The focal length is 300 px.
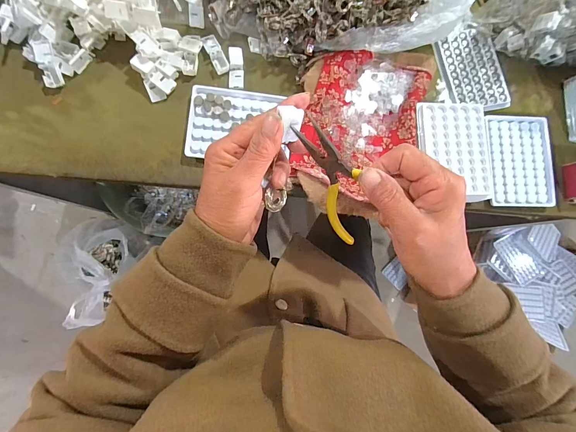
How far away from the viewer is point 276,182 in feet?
0.834

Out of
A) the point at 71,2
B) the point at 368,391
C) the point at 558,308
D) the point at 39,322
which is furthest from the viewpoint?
the point at 39,322

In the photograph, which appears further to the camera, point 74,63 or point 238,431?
point 74,63

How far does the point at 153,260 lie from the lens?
9.81 inches

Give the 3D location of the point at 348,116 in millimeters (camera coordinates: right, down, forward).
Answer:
(80, -131, 403)

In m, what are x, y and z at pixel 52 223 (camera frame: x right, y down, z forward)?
(-0.787, 0.027, 1.016)

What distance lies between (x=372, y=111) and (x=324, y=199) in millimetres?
138

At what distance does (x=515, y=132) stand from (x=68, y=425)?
59.7 centimetres

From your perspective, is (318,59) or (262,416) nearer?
(262,416)

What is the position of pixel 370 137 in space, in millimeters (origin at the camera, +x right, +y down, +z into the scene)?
(109, -104, 406)

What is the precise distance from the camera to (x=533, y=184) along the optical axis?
0.425 m

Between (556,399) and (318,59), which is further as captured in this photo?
(318,59)

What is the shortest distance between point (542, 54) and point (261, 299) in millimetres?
507

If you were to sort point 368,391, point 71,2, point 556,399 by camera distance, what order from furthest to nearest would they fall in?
point 71,2 → point 556,399 → point 368,391

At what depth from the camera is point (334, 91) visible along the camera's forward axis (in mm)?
398

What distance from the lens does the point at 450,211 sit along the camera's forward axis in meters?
0.217

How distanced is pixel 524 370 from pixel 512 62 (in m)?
0.433

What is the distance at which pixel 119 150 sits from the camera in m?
0.382

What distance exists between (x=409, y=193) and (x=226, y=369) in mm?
214

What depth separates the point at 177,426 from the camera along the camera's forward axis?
20.2cm

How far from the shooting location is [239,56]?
0.406 metres

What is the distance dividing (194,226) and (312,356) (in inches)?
5.50

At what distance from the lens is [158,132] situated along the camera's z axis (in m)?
0.390
